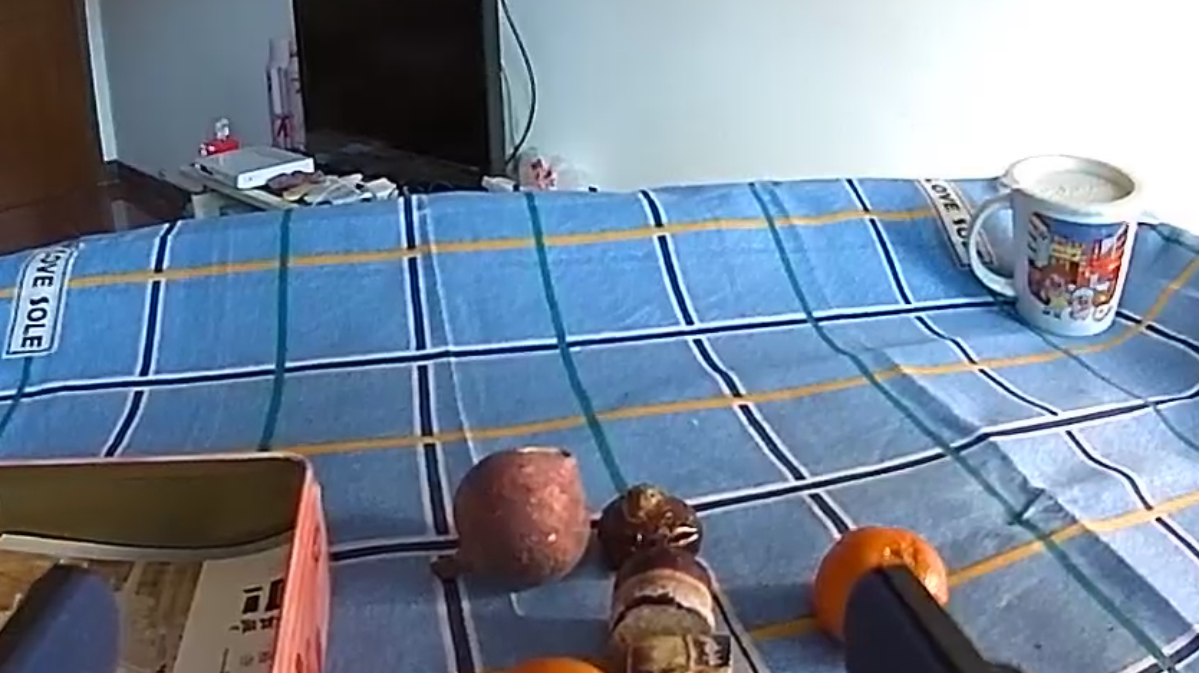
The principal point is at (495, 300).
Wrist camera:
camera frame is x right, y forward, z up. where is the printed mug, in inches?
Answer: [14.1, 17.2, 2.8]
